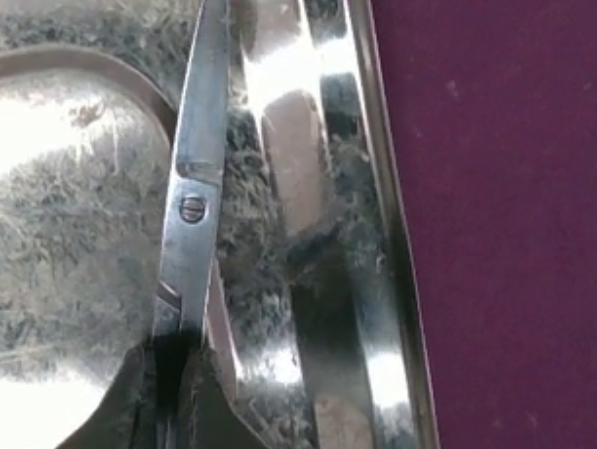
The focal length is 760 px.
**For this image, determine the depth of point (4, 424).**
148 mm.

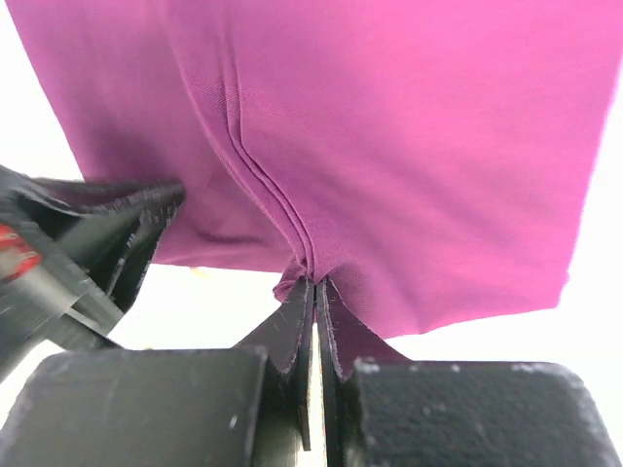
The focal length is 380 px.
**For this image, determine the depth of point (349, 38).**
158 mm.

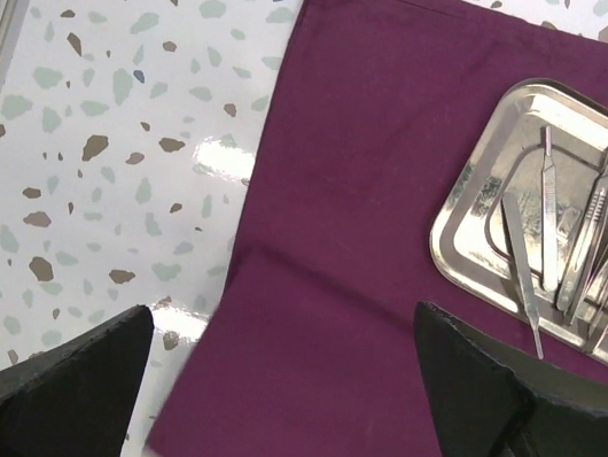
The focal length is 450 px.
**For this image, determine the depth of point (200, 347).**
341 mm.

